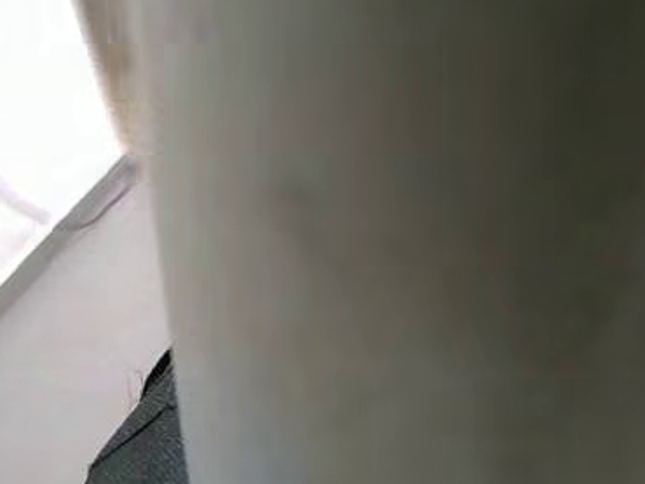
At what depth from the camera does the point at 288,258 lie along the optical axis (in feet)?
0.15

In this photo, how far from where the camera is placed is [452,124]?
3.9cm

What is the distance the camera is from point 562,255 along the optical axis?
41 mm

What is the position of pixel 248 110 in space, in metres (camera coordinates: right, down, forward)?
(-0.004, -0.008, 0.042)

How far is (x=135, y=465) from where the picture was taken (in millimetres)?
70

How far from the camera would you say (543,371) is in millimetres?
45

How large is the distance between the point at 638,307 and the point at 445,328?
0.038 ft

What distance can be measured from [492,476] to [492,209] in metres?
0.02

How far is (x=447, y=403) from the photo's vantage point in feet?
0.16

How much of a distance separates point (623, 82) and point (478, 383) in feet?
0.07

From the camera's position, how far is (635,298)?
42 mm

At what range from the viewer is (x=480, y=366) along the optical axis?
0.05 m

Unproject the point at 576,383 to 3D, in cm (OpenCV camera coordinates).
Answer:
(1.6, 0.9, 4.5)
